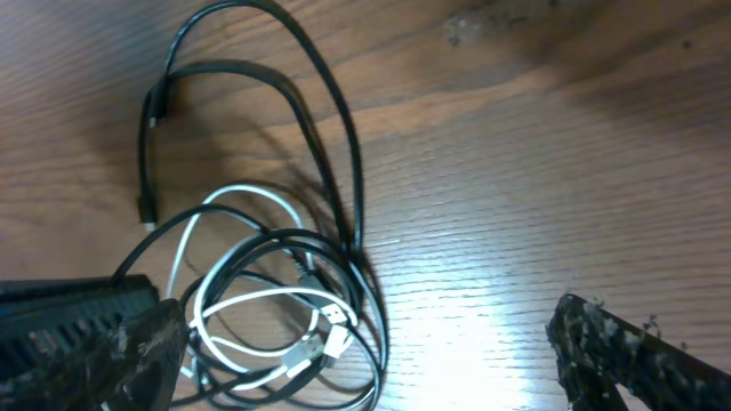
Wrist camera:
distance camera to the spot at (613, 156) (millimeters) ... 163
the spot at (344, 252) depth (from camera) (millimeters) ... 217
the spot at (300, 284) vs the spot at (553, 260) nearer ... spot at (553, 260)
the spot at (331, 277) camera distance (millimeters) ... 227
